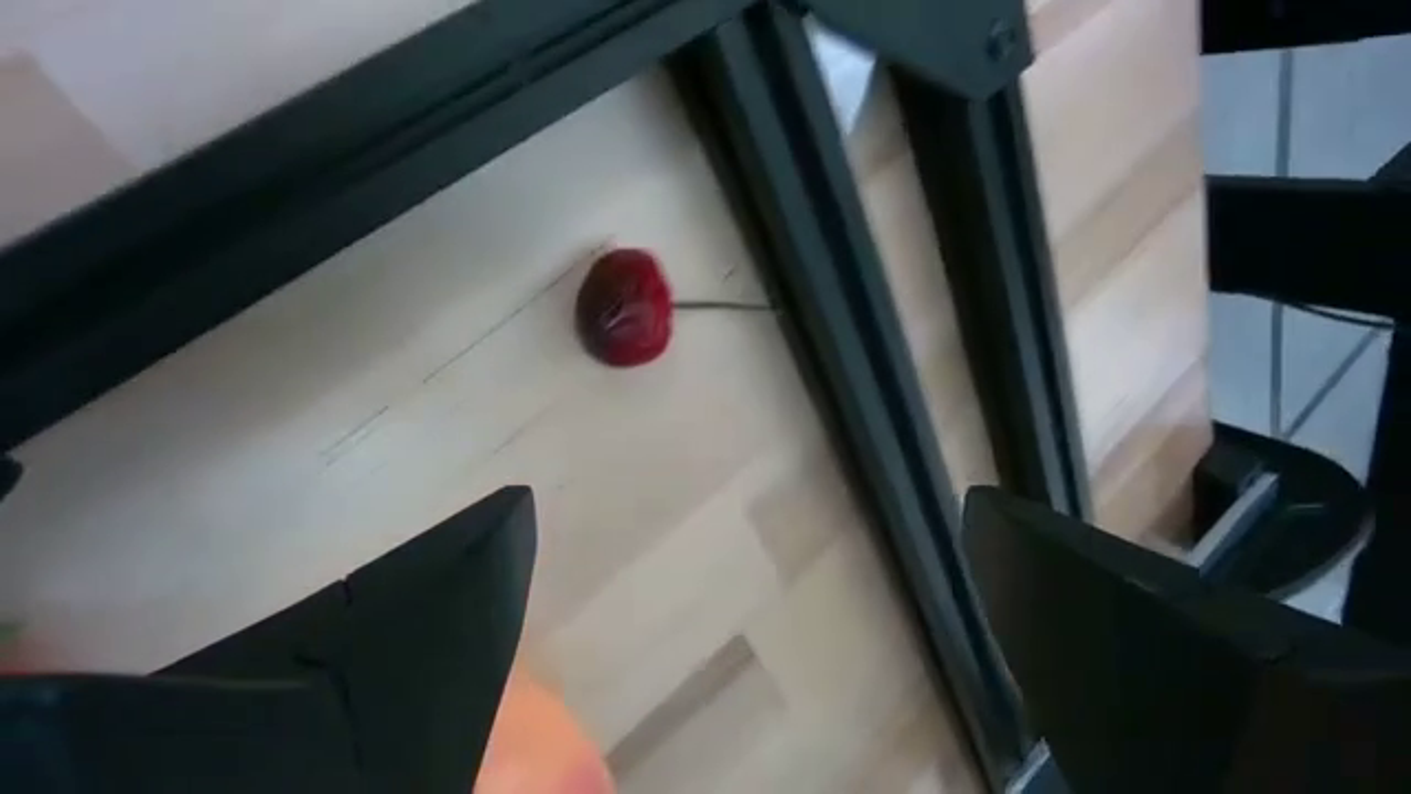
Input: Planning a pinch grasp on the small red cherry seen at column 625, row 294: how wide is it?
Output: ~0.02 m
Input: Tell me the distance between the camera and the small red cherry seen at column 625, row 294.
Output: ~0.13 m
